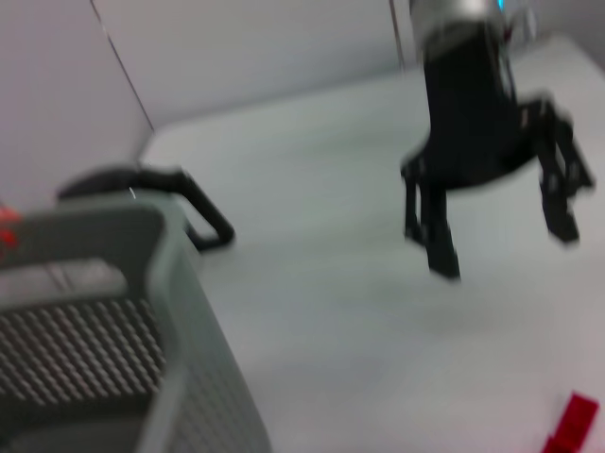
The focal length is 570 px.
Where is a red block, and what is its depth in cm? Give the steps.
Position in the image: (571, 425)
Opposite edges: (560, 422), (586, 435)
Size in the image = √((586 − 560)² + (435 − 422)²) = 29 px
Physical size ≈ 1.6 cm
Distance from the camera = focal length × physical size ÷ size in the image = 570 × 1.6 ÷ 29 = 31.4 cm
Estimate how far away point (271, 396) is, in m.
0.43
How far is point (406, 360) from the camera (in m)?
0.42
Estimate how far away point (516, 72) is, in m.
0.74
